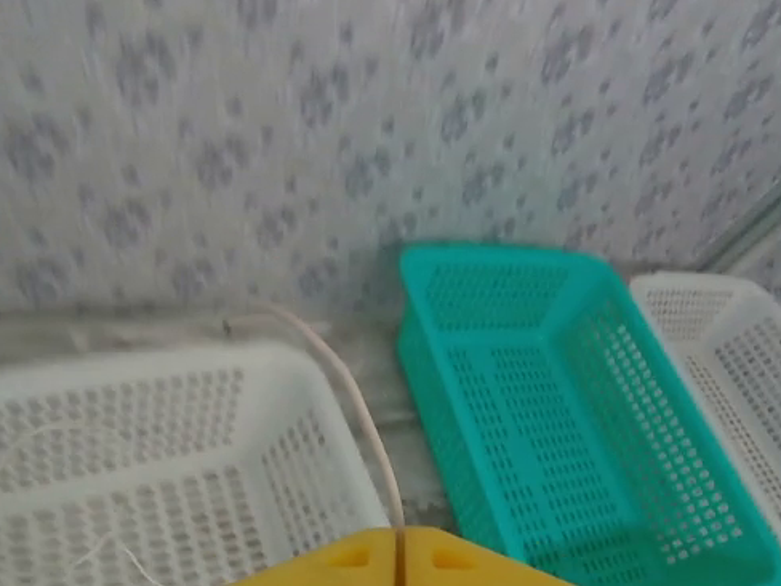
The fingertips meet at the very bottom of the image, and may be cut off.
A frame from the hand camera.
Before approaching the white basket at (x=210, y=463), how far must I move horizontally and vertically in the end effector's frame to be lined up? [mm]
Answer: left by 140 millimetres / down by 224 millimetres
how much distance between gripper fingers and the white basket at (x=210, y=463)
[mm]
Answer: 408 millimetres
